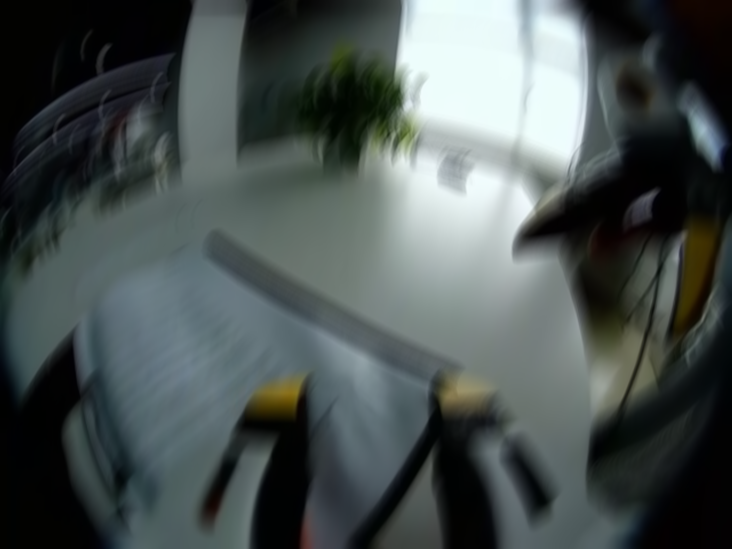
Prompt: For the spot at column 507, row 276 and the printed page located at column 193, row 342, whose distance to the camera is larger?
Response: The spot at column 507, row 276.

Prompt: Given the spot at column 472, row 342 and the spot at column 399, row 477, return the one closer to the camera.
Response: The spot at column 399, row 477.

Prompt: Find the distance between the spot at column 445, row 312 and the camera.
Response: 202 mm.

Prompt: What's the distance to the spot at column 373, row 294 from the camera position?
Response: 214 mm.

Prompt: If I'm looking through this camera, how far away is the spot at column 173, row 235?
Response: 278 mm.

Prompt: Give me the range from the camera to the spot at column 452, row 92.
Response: 1600 mm.

